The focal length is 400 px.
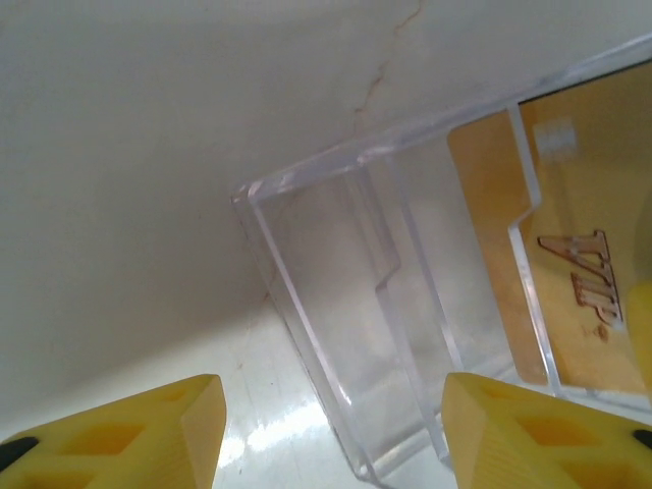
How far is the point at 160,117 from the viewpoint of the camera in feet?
0.33

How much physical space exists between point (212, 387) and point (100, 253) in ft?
0.15

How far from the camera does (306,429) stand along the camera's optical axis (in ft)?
0.41

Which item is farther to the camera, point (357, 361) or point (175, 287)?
point (357, 361)

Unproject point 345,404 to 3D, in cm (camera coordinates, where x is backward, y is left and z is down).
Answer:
(-13.1, -0.6, 5.3)

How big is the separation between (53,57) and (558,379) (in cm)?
16.5

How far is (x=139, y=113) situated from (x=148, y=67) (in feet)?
0.04

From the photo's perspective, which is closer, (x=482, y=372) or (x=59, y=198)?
(x=59, y=198)

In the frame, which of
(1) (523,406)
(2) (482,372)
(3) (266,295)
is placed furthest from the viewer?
(2) (482,372)

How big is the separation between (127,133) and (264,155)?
35 millimetres

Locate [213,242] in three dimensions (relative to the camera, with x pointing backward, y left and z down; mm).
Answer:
(-110, 31, 0)

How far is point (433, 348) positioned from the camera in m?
0.14

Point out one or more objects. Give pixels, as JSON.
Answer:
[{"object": "clear box", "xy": [326, 275]}]

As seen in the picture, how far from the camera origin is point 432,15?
0.418 ft

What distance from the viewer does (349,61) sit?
4.69 inches

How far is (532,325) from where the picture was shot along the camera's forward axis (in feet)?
0.41

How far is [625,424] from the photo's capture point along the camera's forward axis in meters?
0.07

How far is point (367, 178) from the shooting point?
125 millimetres
